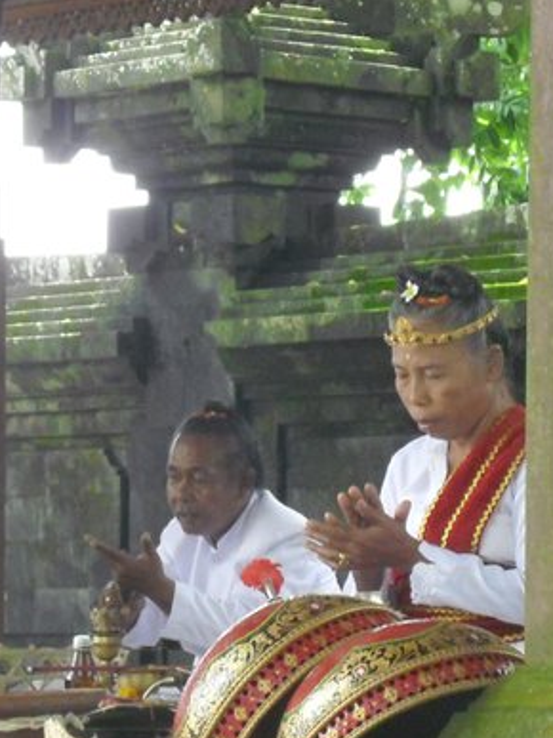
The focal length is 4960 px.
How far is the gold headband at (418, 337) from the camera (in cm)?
746.0
